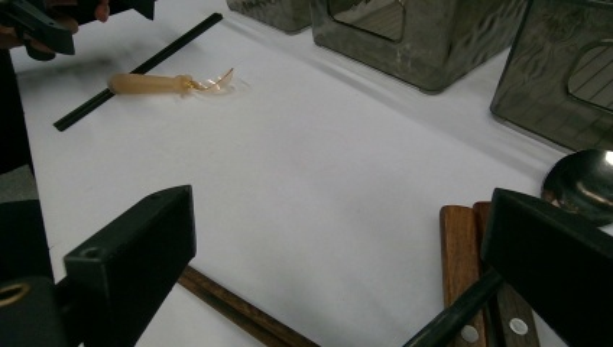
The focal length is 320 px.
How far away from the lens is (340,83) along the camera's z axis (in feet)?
0.866

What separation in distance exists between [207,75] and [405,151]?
0.209 meters

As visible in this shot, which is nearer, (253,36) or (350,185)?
(350,185)

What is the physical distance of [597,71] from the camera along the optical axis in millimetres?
226

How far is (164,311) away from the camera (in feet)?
0.492

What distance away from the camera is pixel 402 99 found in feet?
0.776

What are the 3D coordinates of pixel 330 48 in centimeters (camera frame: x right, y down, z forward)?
(2.3, -12.1, 30.3)

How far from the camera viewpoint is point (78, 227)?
19.6cm

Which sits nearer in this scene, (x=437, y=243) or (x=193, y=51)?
(x=437, y=243)

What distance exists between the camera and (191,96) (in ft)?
0.937

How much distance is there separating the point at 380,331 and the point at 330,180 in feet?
0.292

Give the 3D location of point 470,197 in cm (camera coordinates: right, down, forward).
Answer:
(8.9, 1.3, 17.0)

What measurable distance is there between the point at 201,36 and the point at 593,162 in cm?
38.3

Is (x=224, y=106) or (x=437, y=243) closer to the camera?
(x=437, y=243)

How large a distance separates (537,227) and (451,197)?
103 mm

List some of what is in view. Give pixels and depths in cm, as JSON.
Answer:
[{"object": "steel spoon", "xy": [586, 185], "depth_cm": 15.1}, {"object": "brown chopstick", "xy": [239, 310], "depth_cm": 14.4}]

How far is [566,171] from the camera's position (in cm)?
15.7

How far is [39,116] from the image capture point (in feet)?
0.985
